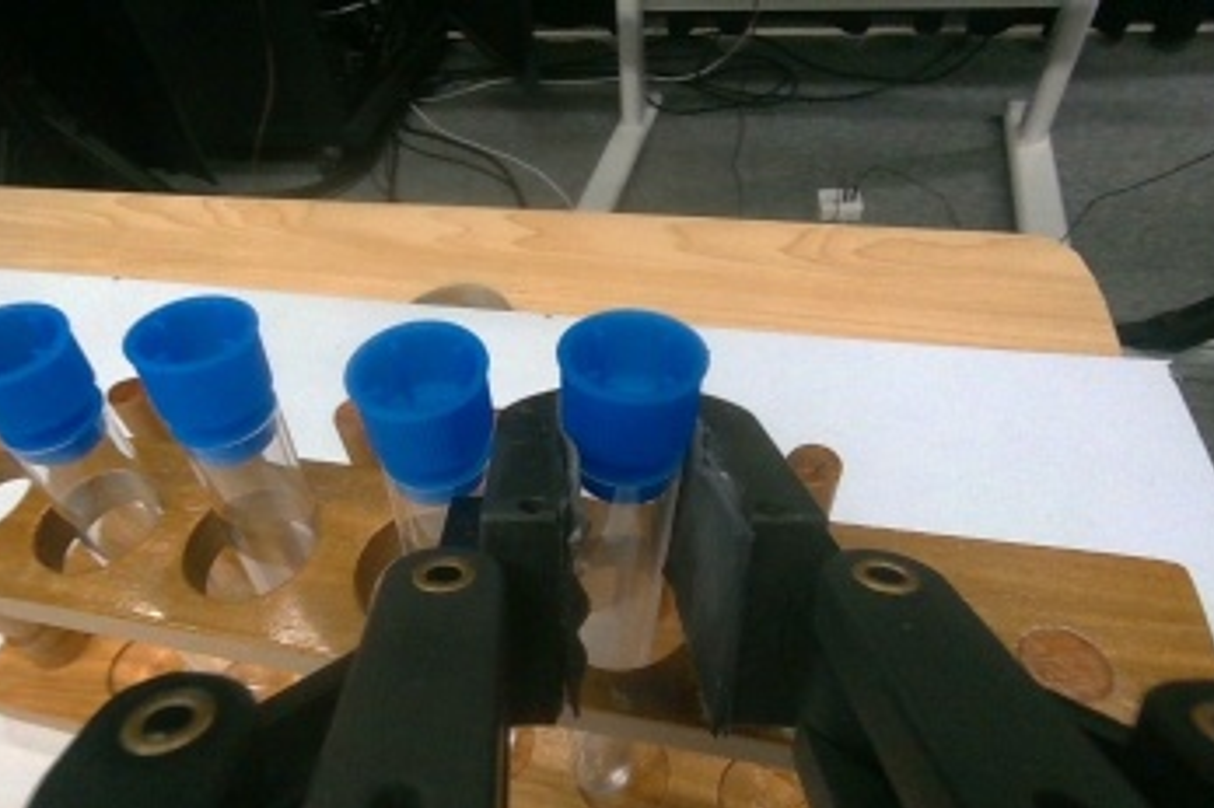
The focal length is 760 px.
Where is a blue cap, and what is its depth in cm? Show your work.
Pixel: (418, 369)
Opposite edges: (397, 325), (468, 489)
Span in pixels = sqrt((468 - 397)^2 + (489 - 325)^2) = 179 px
Real span ≈ 1.8 cm
Depth = focal length * real span / span in pixels = 760 * 1.8 / 179 = 7.6 cm
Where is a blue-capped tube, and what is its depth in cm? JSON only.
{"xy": [194, 344], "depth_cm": 9.6}
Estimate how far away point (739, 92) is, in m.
1.719
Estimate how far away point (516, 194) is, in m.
1.548
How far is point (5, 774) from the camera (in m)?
0.190
